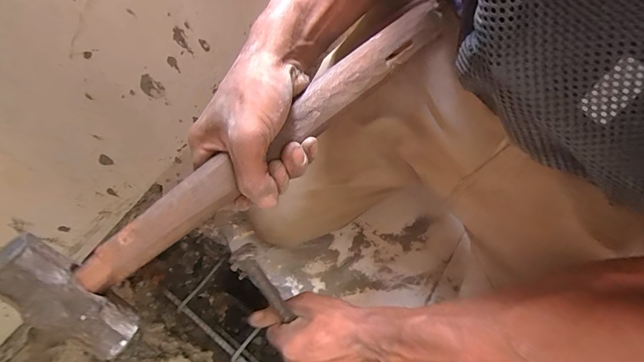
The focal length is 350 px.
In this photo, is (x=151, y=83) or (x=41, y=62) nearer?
(x=41, y=62)

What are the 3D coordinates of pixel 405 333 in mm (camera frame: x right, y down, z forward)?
(72, 134, 318)

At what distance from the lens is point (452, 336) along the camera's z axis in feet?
0.967

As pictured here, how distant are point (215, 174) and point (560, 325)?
0.846ft

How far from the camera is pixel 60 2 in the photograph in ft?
0.887

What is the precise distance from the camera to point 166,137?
1.521ft

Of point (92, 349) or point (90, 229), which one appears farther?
point (90, 229)

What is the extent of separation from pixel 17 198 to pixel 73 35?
6.54 inches

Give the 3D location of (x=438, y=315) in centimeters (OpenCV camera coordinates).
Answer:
(9.8, 11.3, 30.7)

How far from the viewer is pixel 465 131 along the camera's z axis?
368 millimetres

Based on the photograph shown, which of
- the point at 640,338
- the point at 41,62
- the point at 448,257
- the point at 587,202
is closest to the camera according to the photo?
the point at 640,338

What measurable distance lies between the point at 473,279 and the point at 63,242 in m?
0.479

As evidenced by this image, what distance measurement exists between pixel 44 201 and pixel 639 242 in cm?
55.6

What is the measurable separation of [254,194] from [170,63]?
0.829 feet

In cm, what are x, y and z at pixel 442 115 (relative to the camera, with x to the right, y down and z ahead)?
(12.5, -6.9, 37.8)

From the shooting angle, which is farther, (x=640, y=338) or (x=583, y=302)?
(x=583, y=302)

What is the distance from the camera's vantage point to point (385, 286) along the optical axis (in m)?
0.535

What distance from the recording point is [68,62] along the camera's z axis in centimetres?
30.2

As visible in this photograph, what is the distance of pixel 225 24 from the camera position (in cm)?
44.9

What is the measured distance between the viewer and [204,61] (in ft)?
1.481

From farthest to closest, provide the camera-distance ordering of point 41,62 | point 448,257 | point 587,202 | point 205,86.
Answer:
point 448,257
point 205,86
point 587,202
point 41,62

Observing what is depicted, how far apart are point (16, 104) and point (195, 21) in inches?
8.08

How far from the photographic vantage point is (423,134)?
387 millimetres
